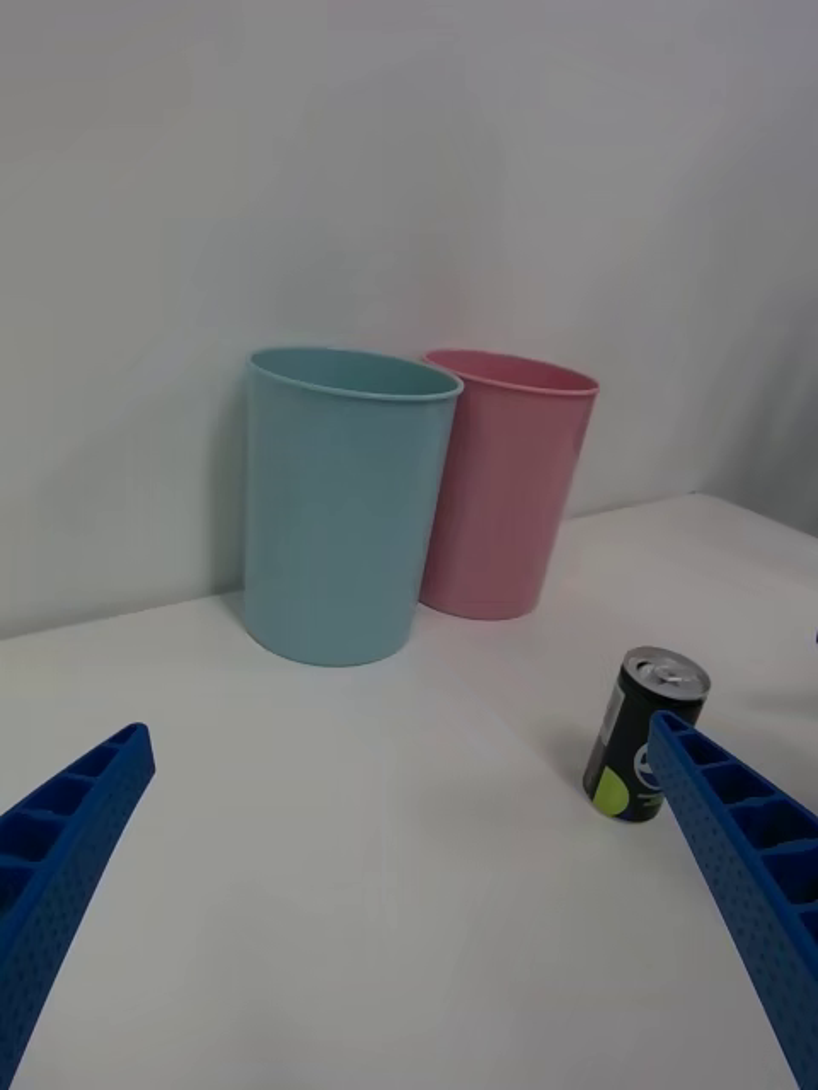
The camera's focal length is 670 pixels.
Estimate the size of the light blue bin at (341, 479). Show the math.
Physical size ≈ 26.6 cm
Edges: (349, 665), (355, 352)
Apparent size = √((355 - 349)² + (665 - 352)²) = 313 px
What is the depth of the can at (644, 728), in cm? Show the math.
Physical size ≈ 10.9 cm
Edges: (610, 814), (675, 653)
Apparent size = √((675 - 610)² + (814 - 653)²) = 174 px
Distance from the camera = focal length · physical size / apparent size = 670 · 10.9 / 174 = 42.0 cm
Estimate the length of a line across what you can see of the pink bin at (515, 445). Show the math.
Physical size ≈ 25.9 cm
Edges: (476, 616), (513, 357)
Apparent size = √((513 - 476)² + (616 - 357)²) = 262 px
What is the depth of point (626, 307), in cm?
78.7
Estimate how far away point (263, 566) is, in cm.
51.1
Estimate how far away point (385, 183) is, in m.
0.552
